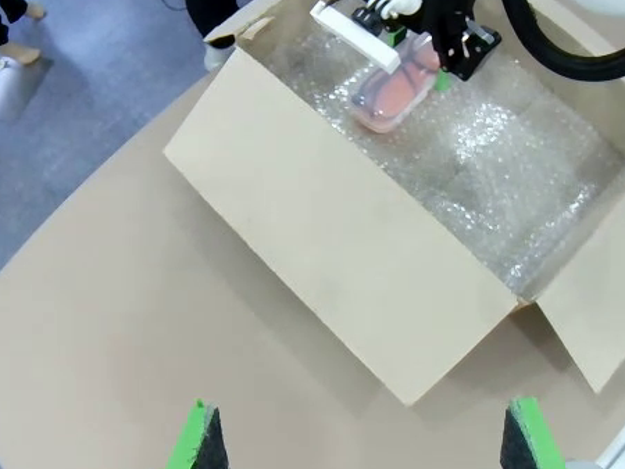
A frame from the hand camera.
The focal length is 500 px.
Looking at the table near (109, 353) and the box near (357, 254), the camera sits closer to the box.
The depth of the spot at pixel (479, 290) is 0.37 m.
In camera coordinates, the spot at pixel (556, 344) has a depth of 0.45 m.
